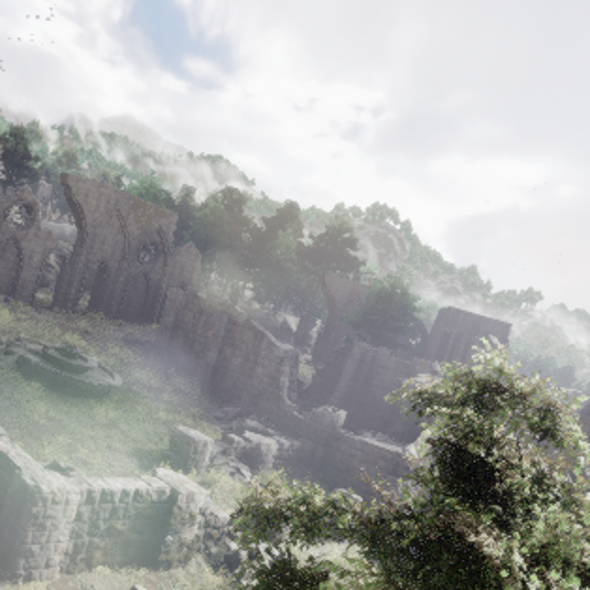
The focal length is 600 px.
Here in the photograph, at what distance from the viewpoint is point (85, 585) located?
14845 mm

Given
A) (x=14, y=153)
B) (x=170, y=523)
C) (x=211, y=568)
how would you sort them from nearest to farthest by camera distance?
(x=170, y=523)
(x=211, y=568)
(x=14, y=153)

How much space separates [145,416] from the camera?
28.8m

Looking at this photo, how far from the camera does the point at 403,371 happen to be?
1636 inches

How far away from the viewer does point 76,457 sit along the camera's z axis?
835 inches

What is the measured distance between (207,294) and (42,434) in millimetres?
50074

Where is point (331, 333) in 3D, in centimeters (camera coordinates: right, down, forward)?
(328, 410, 6239)

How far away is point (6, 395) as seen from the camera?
23303mm

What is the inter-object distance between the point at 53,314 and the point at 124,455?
19.5m

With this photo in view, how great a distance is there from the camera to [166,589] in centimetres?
1653

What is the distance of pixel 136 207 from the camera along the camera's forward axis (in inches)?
1788

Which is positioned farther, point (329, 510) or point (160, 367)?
point (160, 367)

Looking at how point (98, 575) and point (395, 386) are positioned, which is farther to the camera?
point (395, 386)

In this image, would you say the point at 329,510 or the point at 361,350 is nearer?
the point at 329,510

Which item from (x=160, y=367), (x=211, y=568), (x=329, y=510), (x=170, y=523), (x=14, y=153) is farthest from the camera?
(x=14, y=153)

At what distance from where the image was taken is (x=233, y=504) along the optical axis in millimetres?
23653

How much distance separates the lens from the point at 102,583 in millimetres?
15222

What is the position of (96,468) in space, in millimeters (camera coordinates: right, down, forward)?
(-7440, 6534, 21280)

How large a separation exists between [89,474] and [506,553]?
57.0 feet

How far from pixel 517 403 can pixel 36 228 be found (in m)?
37.2

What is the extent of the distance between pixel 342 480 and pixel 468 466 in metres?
24.1

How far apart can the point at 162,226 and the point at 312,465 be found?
23.9 m

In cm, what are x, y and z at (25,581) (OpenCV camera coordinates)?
(-666, 711, 1366)
